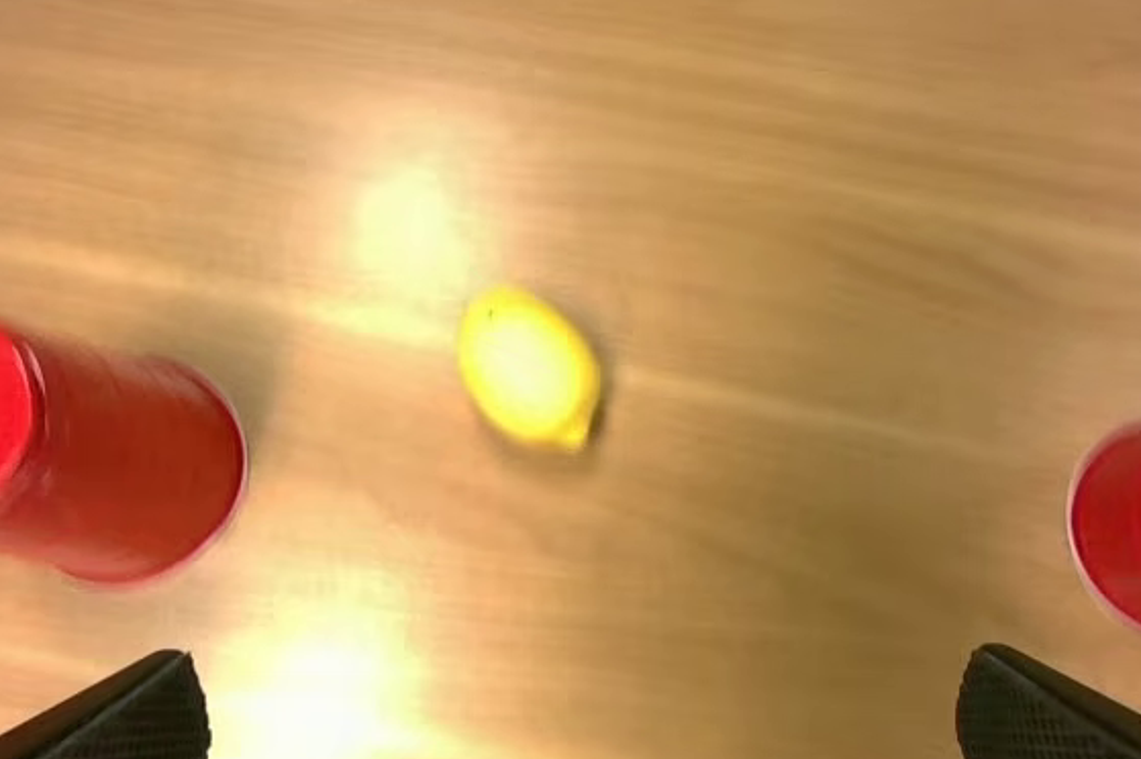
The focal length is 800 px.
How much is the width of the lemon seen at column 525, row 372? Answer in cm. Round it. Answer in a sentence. Edge to edge, the lemon seen at column 525, row 372 spans 7 centimetres.
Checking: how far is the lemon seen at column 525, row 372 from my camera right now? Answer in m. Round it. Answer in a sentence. The lemon seen at column 525, row 372 has a depth from the camera of 0.30 metres.
